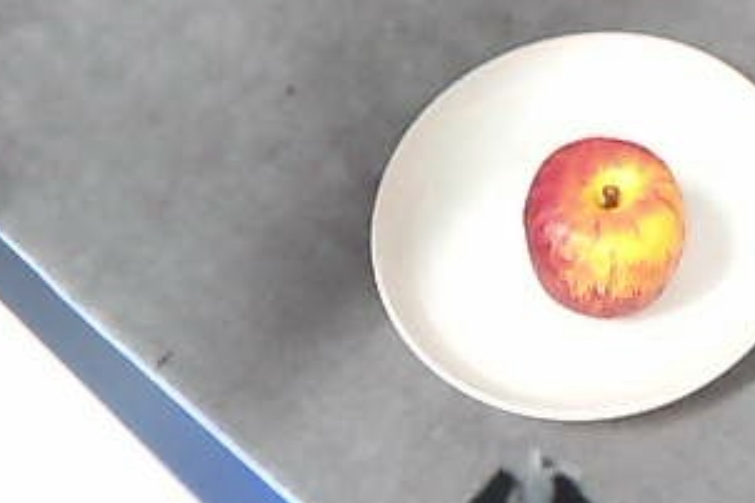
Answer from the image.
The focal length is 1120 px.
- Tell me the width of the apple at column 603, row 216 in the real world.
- 6.5 centimeters
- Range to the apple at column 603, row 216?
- 45.7 centimeters
